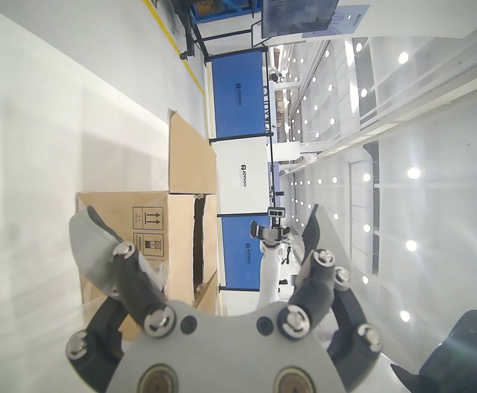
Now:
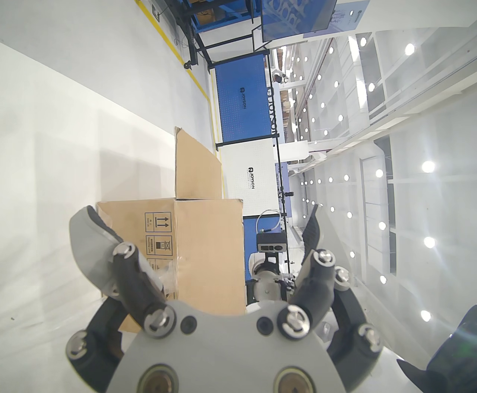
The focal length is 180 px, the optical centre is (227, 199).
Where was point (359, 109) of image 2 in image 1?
[351, 113]
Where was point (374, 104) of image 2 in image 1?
[366, 110]
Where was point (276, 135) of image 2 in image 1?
[270, 134]
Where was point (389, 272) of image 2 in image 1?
[371, 273]
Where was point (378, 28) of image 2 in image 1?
[375, 33]
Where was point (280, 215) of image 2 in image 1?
[270, 214]
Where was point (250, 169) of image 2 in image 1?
[243, 166]
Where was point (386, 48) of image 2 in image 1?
[381, 55]
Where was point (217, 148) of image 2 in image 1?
[211, 143]
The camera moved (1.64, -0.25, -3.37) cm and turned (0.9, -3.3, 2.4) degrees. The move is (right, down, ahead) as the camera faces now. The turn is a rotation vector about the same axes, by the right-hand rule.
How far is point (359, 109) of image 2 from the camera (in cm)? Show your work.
Same point in image 1: (351, 113)
Lens distortion: too large to triangulate
Depth by eye: about 436.2 cm
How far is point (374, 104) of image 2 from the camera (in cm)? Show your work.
Same point in image 1: (366, 110)
Lens distortion: too large to triangulate
Depth by eye: about 410.9 cm
